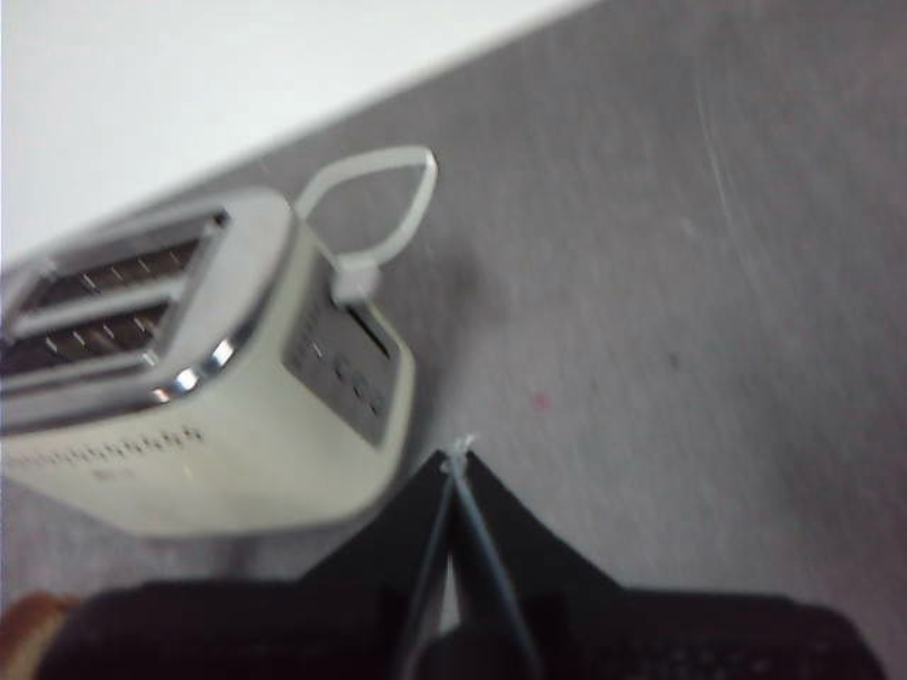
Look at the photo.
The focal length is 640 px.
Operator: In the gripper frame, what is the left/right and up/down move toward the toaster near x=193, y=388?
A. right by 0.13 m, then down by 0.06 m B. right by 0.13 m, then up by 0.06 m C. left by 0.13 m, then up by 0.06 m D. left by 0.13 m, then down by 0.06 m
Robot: D.
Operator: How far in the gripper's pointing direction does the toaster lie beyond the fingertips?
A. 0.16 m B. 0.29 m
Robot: A.
